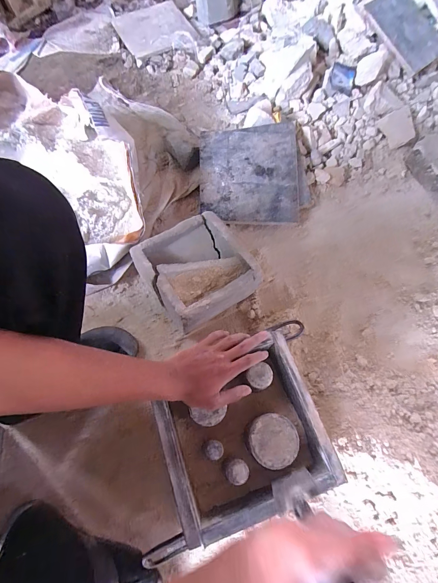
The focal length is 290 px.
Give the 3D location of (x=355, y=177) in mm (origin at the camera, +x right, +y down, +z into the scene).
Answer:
(375, -313, 796)

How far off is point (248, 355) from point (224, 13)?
3.969 feet

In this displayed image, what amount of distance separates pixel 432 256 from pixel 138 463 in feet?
2.588

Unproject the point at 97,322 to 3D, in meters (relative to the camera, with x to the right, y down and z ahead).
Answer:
(-0.259, 0.067, 0.616)

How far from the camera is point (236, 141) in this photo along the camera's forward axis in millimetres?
742

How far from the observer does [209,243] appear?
0.645m

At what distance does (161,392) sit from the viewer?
39.7cm

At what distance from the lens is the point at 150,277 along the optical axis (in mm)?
568

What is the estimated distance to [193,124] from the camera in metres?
0.877

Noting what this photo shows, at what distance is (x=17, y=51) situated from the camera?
92.9 centimetres

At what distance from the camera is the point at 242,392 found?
0.445 meters

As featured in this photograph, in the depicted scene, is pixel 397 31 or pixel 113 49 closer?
pixel 397 31

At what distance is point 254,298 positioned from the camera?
64.7cm

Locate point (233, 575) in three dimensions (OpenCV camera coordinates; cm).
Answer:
(1.1, 21.0, 21.4)

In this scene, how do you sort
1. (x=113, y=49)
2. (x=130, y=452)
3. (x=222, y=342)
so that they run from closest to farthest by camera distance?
(x=222, y=342) → (x=130, y=452) → (x=113, y=49)

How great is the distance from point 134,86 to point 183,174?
0.416 m

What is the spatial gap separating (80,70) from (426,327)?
47.52 inches

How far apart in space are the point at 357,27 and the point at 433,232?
64.6cm

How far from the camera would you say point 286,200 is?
0.725 meters

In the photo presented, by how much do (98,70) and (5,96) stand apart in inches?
11.45

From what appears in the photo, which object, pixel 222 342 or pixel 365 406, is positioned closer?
pixel 222 342

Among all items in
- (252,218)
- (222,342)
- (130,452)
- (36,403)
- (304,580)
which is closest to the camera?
(304,580)

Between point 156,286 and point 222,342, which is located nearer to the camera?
point 222,342
